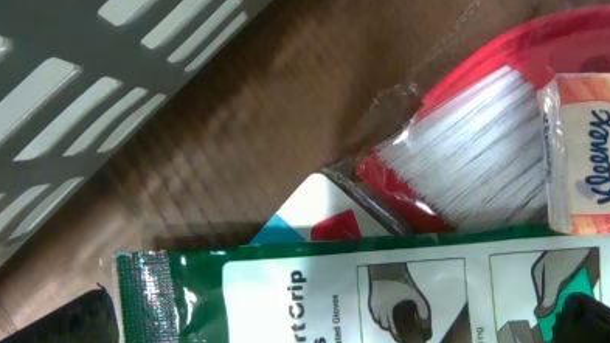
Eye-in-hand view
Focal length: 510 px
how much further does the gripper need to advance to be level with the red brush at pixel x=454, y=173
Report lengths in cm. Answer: approximately 11 centimeters
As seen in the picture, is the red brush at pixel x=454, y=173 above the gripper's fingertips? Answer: yes
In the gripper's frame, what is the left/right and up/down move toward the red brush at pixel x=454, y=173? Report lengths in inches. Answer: 2 inches right / 1 inch down
